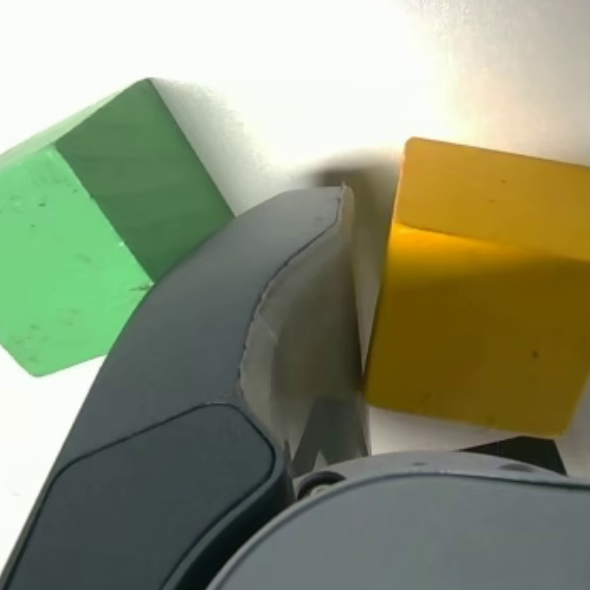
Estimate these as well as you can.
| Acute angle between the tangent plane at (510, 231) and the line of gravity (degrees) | 1 degree |
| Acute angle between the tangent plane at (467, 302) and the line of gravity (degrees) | 86 degrees |
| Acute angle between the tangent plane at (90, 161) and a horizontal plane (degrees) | 90 degrees |
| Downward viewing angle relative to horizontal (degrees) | 53 degrees |
